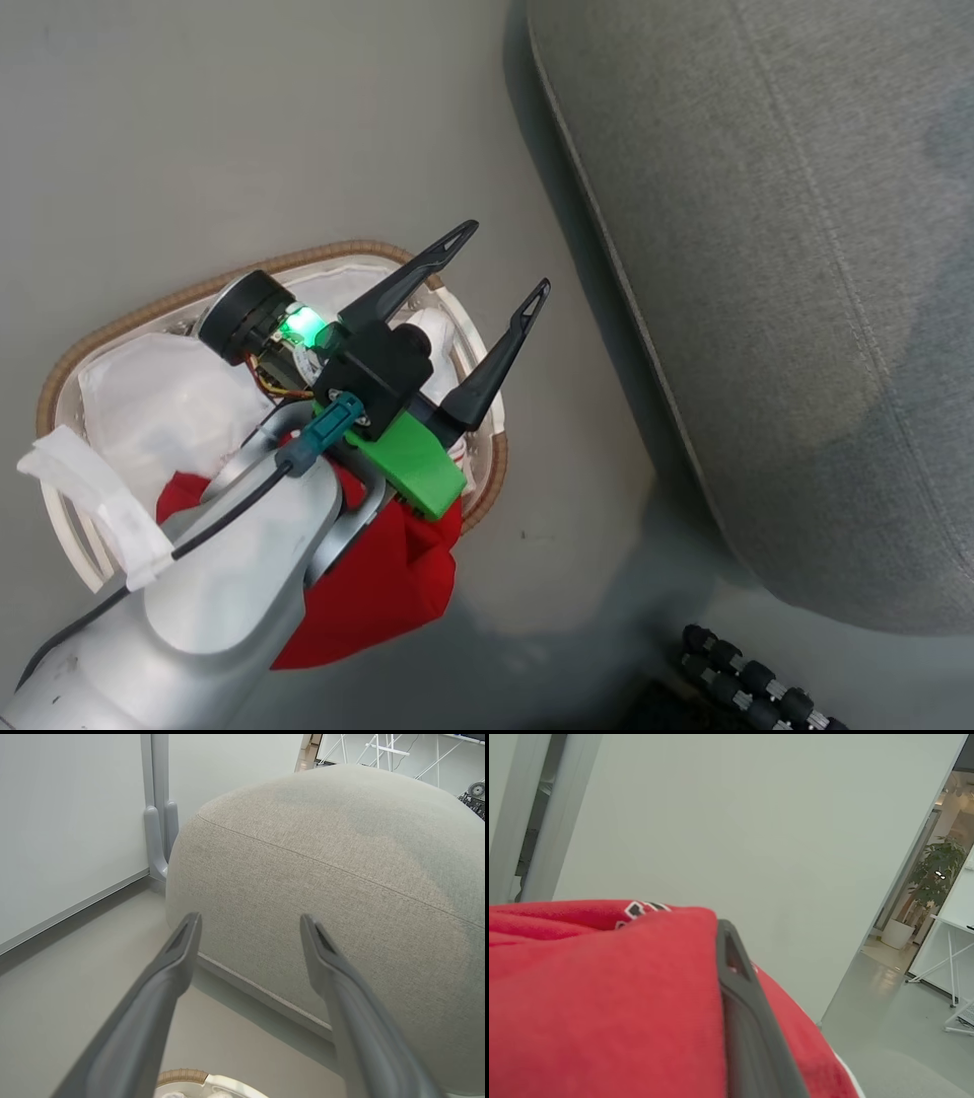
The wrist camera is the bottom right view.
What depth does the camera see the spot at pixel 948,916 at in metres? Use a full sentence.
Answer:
In this image, the depth of the spot at pixel 948,916 is roughly 3.690 m.
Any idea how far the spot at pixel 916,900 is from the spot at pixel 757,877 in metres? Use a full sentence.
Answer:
The distance of the spot at pixel 916,900 from the spot at pixel 757,877 is about 4.219 m.
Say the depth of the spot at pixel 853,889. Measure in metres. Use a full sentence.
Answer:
The spot at pixel 853,889 lies at roughly 0.959 m from the camera.
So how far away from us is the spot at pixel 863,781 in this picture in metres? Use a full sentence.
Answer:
From where the picture was taken, the spot at pixel 863,781 is about 0.807 m away.
